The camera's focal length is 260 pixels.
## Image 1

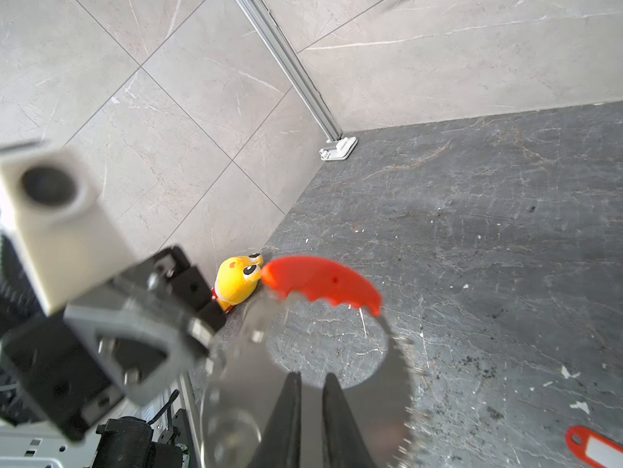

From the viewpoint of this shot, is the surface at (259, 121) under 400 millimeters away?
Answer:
Nope.
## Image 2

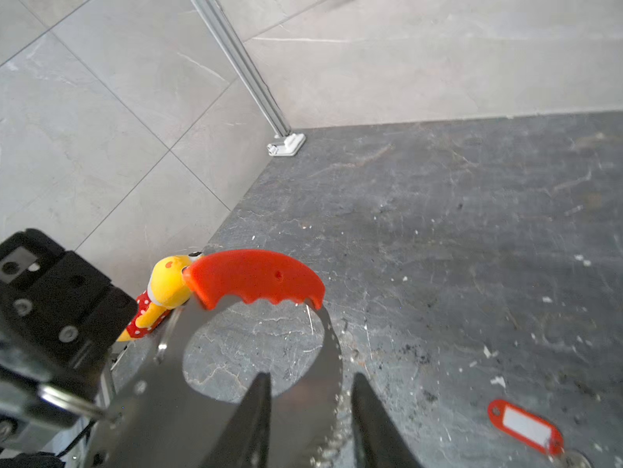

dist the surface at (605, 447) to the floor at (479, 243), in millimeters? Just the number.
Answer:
186
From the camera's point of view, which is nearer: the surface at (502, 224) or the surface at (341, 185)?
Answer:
surface at (502, 224)
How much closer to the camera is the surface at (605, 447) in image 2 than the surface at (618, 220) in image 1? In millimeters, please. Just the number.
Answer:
75
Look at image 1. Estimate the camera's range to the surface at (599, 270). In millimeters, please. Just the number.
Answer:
255
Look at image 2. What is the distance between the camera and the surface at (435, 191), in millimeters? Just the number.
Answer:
393
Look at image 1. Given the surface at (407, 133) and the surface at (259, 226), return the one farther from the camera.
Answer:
surface at (259, 226)
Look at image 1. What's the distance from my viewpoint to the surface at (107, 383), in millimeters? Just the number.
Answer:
149
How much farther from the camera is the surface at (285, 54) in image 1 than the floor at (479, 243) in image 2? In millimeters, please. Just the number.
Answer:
365
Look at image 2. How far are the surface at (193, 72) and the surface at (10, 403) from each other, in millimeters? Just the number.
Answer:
716
